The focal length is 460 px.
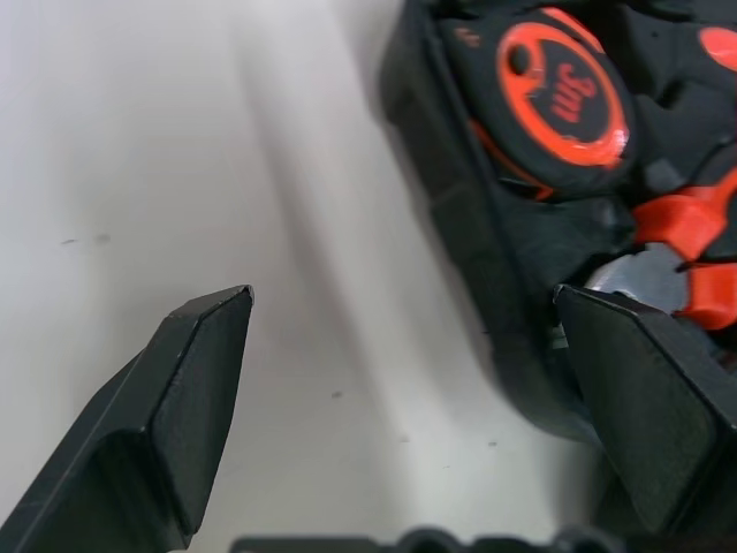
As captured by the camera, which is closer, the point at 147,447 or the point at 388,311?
the point at 147,447

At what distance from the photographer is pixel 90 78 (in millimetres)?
110

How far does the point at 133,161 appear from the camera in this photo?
0.109m

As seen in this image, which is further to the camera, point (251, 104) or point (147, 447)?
point (251, 104)

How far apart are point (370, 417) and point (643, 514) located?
0.205ft

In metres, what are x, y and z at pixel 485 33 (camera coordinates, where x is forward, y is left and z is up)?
(0.115, -0.030, 0.063)

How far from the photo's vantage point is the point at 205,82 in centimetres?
12.0

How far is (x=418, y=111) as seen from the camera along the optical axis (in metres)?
0.121

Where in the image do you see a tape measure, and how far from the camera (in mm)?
[564,97], 120 mm

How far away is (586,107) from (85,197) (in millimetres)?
129

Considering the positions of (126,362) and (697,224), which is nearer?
(126,362)

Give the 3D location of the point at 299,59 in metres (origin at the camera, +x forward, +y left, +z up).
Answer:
(0.130, 0.019, 0.063)

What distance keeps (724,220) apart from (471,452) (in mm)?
103

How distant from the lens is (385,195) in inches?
5.16

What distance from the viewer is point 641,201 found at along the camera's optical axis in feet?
0.444

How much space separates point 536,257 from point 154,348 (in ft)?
0.288

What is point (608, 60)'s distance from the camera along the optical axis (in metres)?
0.134

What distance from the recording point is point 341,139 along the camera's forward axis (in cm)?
13.0
